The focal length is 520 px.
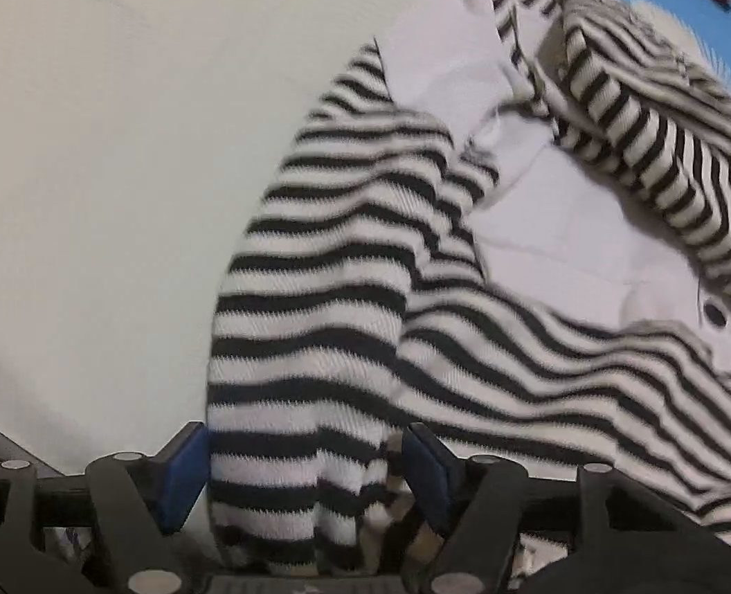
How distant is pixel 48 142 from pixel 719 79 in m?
0.664

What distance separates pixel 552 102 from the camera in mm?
264

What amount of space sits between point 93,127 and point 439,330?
16.9cm

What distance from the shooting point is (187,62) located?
221 millimetres

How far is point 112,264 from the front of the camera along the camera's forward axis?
177 mm

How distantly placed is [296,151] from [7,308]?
0.135m

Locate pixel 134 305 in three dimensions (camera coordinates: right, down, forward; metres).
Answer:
(-0.084, 0.003, 0.174)

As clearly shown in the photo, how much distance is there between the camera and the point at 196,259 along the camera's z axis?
0.188 m

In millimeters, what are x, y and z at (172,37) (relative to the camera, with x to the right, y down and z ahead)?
(-94, -133, 224)

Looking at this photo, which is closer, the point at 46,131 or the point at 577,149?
the point at 46,131

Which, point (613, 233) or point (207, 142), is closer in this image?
point (207, 142)

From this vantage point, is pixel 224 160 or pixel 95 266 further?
pixel 224 160

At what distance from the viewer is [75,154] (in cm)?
18.6

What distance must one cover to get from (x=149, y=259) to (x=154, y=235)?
0.035ft

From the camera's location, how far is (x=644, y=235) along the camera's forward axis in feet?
0.855

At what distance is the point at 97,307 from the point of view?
6.67 inches

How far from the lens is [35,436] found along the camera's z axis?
0.146 meters

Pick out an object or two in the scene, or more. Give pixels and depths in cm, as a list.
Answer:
- white sheet [12, 122]: 18.2 cm
